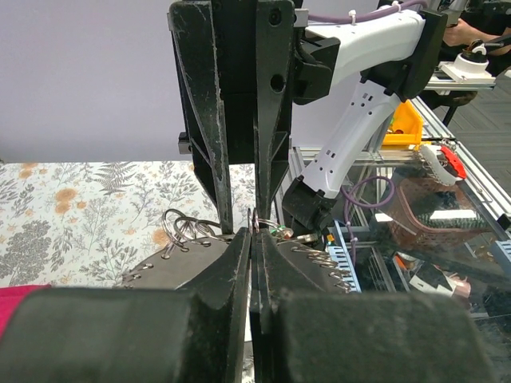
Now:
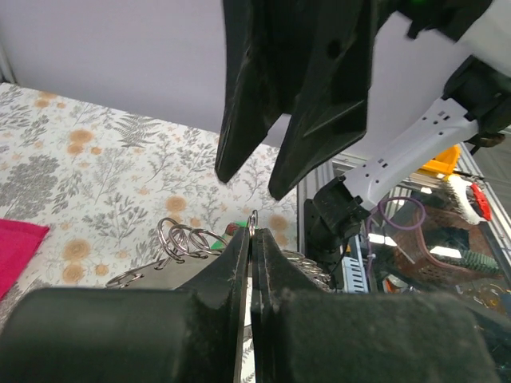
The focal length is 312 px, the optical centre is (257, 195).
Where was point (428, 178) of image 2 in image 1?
[400, 152]
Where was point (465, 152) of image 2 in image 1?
[433, 117]
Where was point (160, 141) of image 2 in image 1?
[139, 181]
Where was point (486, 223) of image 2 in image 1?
[463, 181]
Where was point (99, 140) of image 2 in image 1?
[82, 194]
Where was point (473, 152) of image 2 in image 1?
[451, 113]
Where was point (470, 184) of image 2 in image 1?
[440, 148]
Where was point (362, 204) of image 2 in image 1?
[325, 195]
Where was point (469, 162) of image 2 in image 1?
[439, 126]
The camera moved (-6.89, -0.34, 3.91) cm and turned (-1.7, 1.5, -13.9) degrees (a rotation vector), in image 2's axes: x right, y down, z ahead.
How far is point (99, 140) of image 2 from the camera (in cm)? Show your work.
Match in image 1: (82, 194)
Lens distortion: small
Corrected for the turn = (82, 194) rotated by (1.7, -1.5, 13.9) degrees = (77, 141)
Parallax in x = 77 - 99 = -22 px
Pixels from centre = 77 - 257 = -180 px
Depth = (focal length × move right - pixels from centre × move ahead) / parallax = (312 × (-6.89) - (-180) × 3.91) / (-22) = (-2149.68 - (-703.8)) / (-22) = -1445.88 / (-22) = 65.7 cm
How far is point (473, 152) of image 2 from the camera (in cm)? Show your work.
Match in image 1: (451, 113)
Lens distortion: small
Corrected for the turn = (451, 113) rotated by (1.7, -1.5, 13.9) degrees = (456, 152)
Parallax in x = 456 - 473 = -17 px
Pixels from centre = 456 - 257 = 199 px
Depth = (focal length × move right - pixels from centre × move ahead) / parallax = (312 × (-6.89) - 199 × 3.91) / (-17) = (-2149.68 - 778.09) / (-17) = -2927.77 / (-17) = 172.2 cm
